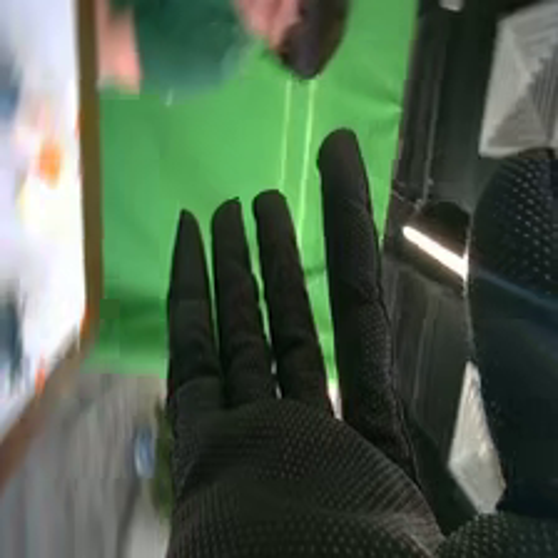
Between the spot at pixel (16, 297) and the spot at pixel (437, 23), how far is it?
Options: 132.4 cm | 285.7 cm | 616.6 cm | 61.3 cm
285.7 cm
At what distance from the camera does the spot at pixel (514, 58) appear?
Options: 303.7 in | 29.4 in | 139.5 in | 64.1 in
64.1 in
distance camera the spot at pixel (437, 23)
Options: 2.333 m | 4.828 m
2.333 m
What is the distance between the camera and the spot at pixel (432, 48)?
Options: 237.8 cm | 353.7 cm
237.8 cm
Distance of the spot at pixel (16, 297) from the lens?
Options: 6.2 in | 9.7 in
9.7 in
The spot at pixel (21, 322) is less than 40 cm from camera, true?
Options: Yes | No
Yes
